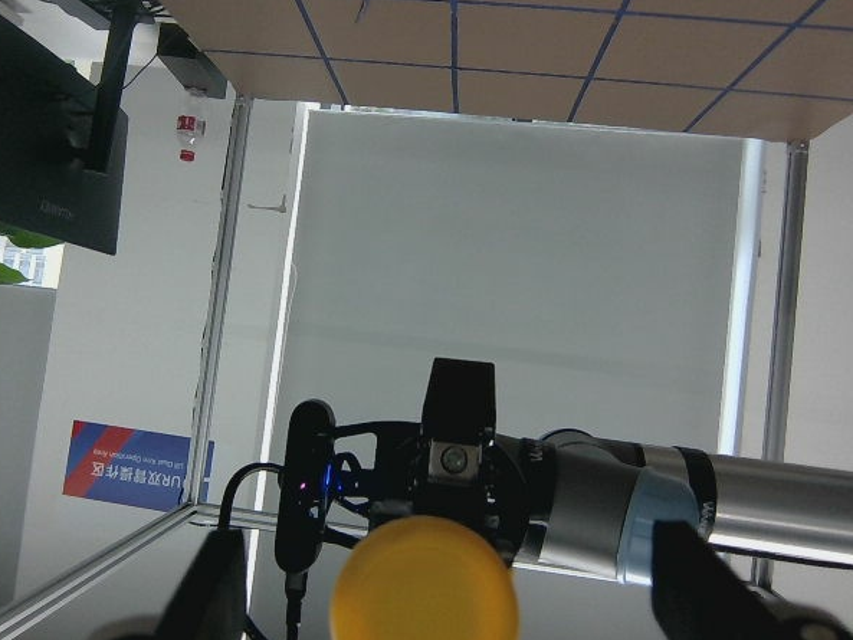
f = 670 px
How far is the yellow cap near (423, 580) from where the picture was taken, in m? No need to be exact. 0.17
